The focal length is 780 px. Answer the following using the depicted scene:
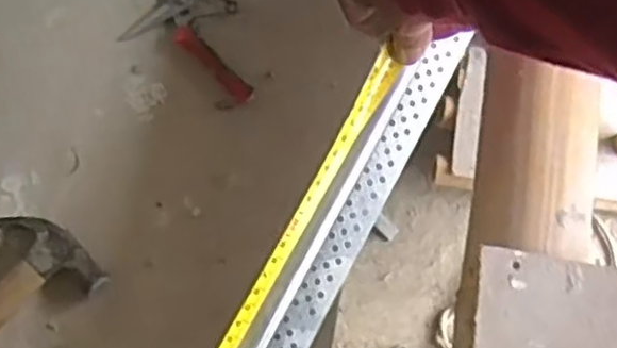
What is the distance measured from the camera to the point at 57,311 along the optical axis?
61.8 cm

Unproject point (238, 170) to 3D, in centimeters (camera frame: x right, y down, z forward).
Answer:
(-5.9, -0.3, 64.9)

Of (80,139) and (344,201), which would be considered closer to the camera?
(344,201)

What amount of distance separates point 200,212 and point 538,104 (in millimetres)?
288

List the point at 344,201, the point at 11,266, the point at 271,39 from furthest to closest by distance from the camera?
the point at 271,39 → the point at 11,266 → the point at 344,201

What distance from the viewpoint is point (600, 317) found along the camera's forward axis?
0.436 metres

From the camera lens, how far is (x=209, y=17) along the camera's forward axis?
2.265 feet

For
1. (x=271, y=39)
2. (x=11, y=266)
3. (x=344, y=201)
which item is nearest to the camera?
(x=344, y=201)

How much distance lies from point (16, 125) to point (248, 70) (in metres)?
0.206

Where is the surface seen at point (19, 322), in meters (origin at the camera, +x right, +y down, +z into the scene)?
(-0.230, 0.118, 0.610)

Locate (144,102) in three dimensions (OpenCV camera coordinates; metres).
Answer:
(-0.144, -0.062, 0.671)

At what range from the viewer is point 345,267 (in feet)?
1.475

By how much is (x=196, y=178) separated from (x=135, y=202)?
55mm

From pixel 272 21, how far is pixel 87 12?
0.169 m

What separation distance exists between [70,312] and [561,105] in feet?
1.315

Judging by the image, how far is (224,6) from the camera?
694 mm

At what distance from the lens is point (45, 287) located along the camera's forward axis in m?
0.616

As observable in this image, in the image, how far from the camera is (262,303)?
43.8cm

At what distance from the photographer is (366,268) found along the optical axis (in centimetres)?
201.1

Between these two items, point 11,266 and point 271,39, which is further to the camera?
point 271,39

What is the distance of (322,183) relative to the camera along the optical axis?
0.445 meters

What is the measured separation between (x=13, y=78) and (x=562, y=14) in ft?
1.704
